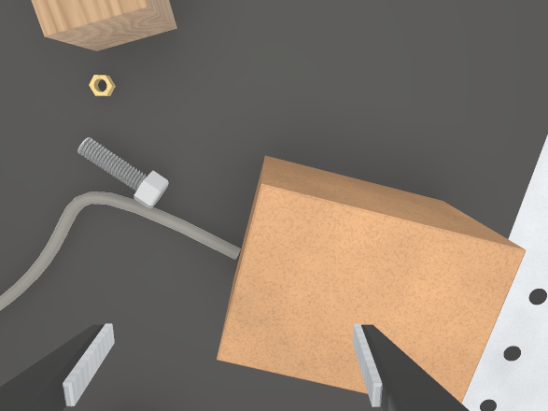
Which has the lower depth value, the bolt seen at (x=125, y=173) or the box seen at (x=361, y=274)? The box.
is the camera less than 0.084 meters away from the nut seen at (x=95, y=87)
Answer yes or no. No.
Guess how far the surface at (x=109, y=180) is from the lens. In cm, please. Approximately 22.1 centimeters.
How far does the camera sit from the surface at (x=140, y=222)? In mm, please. Around 226 millimeters.
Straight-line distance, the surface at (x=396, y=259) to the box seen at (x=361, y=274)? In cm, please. 1.3 centimeters or so.
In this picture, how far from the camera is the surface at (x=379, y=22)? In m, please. 0.203 meters, roughly.
